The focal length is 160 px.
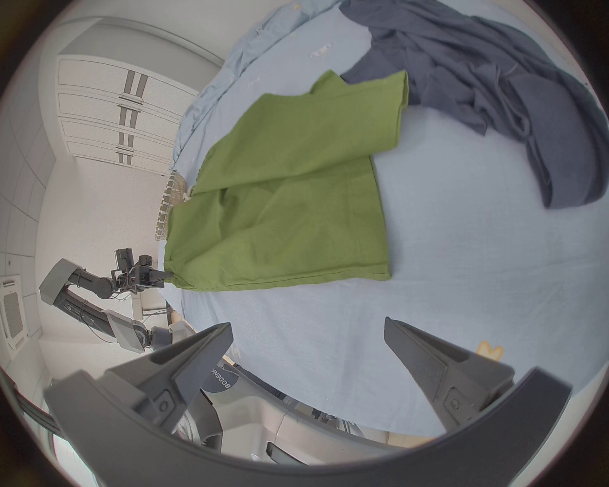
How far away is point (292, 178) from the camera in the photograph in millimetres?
187

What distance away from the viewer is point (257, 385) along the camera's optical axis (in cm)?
22.3

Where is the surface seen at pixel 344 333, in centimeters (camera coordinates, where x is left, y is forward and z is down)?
(-3.8, 13.8, 8.2)

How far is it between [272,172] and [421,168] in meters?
0.154

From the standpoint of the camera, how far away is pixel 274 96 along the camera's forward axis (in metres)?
0.199

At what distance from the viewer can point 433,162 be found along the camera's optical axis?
103mm

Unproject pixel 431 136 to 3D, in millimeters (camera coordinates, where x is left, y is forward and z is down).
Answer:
(-110, 103, -93)

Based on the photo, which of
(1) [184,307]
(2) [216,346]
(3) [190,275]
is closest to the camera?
(2) [216,346]

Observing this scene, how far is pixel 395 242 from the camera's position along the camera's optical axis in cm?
12.1

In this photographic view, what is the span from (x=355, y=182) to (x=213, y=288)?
0.277 m

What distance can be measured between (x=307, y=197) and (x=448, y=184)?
0.431ft

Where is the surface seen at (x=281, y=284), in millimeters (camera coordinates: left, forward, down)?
(25, 179, 45)

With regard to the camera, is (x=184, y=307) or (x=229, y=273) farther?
(x=184, y=307)

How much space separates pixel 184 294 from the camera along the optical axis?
43.5 centimetres

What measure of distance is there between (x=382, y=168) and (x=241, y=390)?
36.2 cm

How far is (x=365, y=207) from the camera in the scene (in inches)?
5.20

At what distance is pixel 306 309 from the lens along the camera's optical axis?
165 millimetres

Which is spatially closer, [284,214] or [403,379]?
[403,379]

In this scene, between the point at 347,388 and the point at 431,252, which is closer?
the point at 431,252

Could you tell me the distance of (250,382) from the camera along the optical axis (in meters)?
0.228

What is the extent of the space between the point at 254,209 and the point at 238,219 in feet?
0.123

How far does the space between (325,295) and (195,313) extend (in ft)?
1.291

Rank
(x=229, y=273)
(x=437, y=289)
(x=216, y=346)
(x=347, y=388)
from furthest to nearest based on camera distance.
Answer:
(x=229, y=273)
(x=347, y=388)
(x=437, y=289)
(x=216, y=346)
